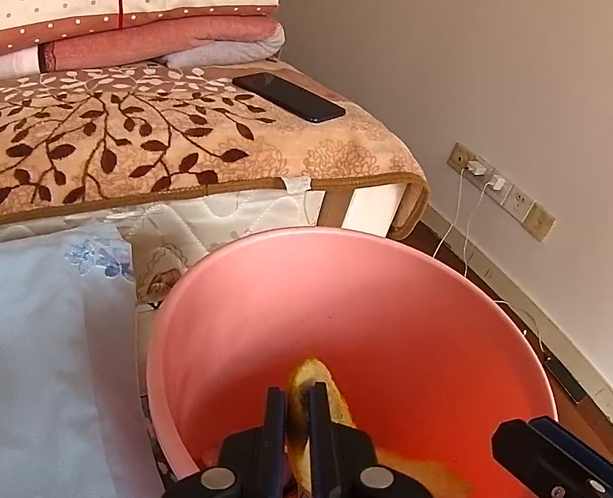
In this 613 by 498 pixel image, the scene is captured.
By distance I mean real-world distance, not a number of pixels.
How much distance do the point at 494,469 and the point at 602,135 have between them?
3.571ft

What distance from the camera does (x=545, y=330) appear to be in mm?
1091

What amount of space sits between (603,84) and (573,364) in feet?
2.66

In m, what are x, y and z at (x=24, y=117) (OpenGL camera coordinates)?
(-0.293, 0.147, -0.349)

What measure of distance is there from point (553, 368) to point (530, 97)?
79.9 centimetres

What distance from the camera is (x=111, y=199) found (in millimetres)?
352

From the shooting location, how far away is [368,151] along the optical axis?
0.50 m

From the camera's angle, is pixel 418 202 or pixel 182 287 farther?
pixel 418 202

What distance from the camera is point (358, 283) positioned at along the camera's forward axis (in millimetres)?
297

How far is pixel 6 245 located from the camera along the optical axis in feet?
0.72

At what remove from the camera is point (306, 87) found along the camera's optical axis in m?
0.60

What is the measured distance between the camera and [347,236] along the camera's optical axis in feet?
0.92

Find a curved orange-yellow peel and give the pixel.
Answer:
(298, 402)

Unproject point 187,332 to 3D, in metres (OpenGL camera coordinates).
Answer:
(-0.064, -0.044, -0.212)

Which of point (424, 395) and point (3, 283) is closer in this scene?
point (3, 283)

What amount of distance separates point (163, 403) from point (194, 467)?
0.03m

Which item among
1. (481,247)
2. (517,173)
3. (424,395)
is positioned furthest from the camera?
(481,247)

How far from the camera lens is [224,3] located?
520 millimetres
